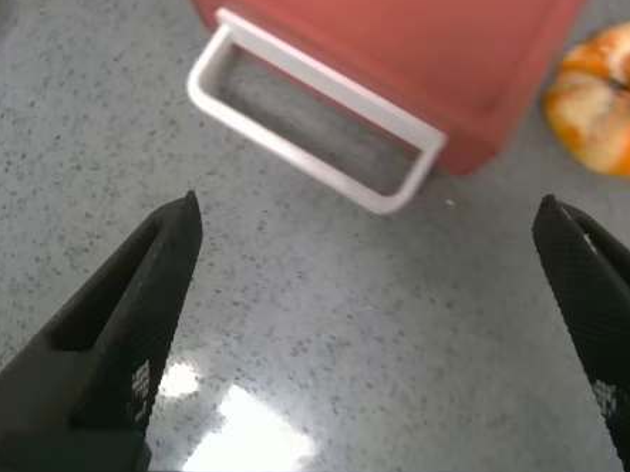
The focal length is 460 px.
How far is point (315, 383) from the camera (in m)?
0.297
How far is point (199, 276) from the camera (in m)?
0.303
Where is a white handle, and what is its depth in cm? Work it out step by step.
Position in the image: (239, 33)
Endpoints: (202, 53), (421, 180)
Span in pixels = √((421 − 202)² + (180 − 53)²) = 253 px
Physical span ≈ 14.9 cm
Distance from the camera = focal length × physical span ÷ span in pixels = 460 × 14.9 ÷ 253 = 27.1 cm
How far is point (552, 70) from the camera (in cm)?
31.8
